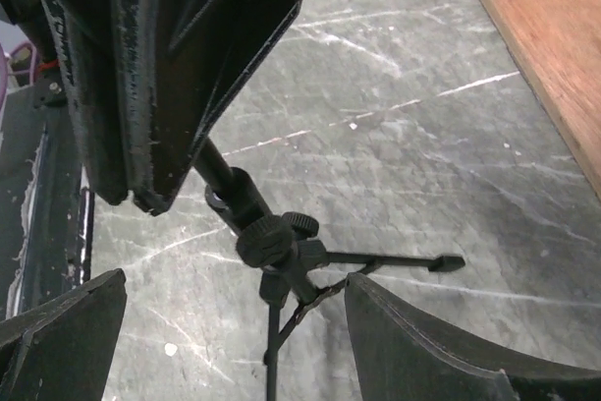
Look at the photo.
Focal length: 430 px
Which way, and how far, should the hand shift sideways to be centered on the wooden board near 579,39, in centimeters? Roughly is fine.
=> right 28 centimeters
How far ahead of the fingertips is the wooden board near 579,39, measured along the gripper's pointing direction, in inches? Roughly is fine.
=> 10 inches
